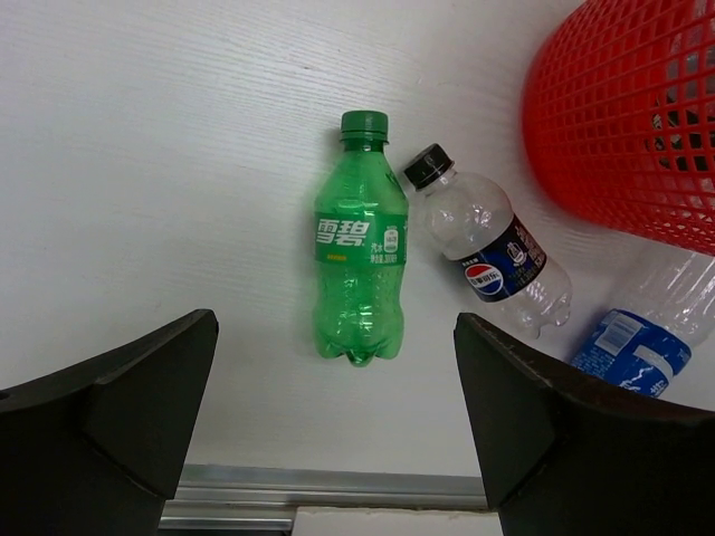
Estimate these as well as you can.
Operator: Would pushing the green label seen at x=371, y=239 toward the dark label seen at x=509, y=262 send it rightward in this image?
Robot: Yes.
Operator: If a crop mistakenly cut the dark label seen at x=509, y=262 out of the photo, which half was kept, right or left?
Robot: Left.
